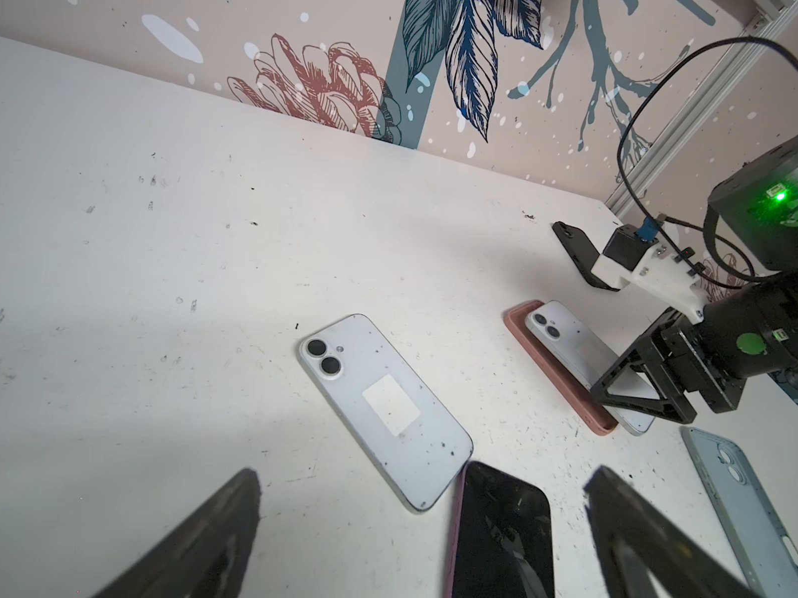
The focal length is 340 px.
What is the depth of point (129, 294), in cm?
24.3
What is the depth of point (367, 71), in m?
0.521
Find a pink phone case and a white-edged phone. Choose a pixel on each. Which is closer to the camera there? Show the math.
Pink phone case: pixel (595, 416), depth ≈ 33.3 cm
White-edged phone: pixel (416, 443), depth ≈ 24.5 cm
Comparison: 24.5 < 33.3
Answer: white-edged phone
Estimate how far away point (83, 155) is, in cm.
31.0
